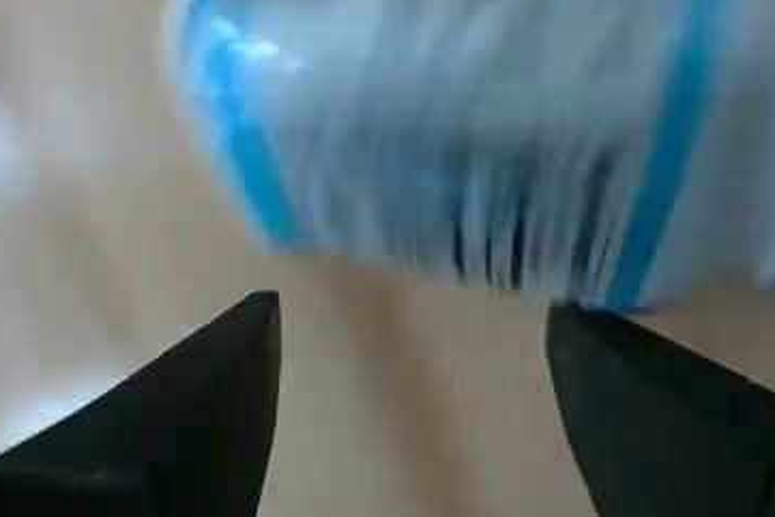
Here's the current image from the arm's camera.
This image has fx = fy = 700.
in-plane offset from the tool axis to the white bottle at pixel (522, 110) ... Right by 1 centimeter; up by 4 centimeters
